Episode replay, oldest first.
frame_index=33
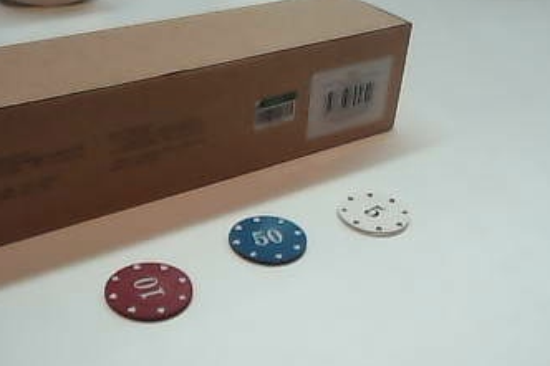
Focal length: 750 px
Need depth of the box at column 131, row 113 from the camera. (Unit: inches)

14.1in

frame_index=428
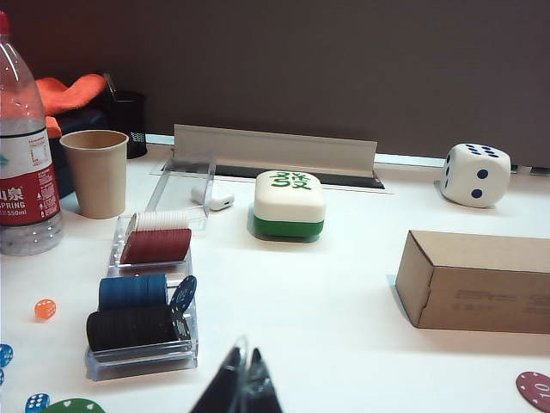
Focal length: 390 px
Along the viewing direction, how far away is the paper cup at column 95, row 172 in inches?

17.8in

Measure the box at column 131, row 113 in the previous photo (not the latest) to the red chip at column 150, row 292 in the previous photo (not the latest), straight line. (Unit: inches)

3.5in

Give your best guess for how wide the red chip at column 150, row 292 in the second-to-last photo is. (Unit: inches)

1.5in

